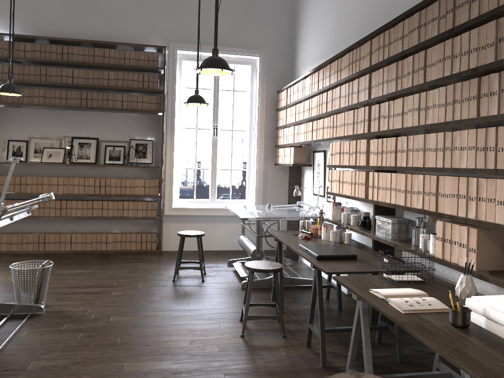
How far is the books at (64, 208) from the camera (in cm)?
623.7
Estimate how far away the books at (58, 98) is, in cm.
620.7
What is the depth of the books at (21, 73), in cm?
611.3
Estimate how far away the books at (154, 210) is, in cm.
648.2
